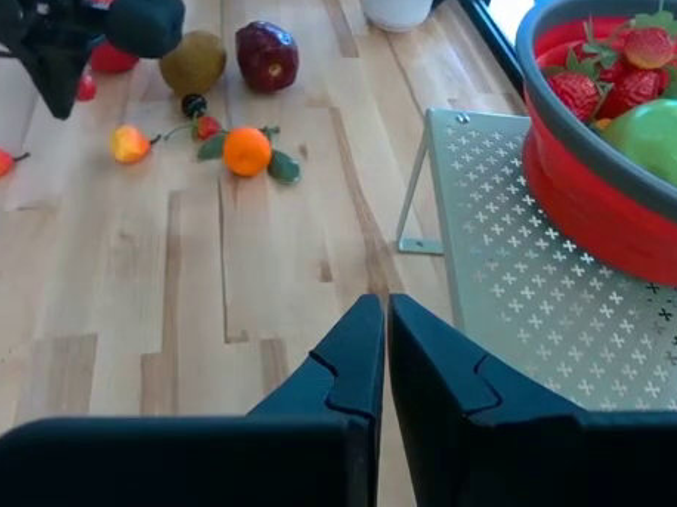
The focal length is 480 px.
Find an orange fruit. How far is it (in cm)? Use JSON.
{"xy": [249, 150], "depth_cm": 42.6}
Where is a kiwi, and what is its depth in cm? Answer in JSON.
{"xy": [192, 64], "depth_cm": 47.8}
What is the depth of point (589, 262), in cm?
25.2
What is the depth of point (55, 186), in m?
0.415
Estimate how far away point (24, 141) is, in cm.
44.3
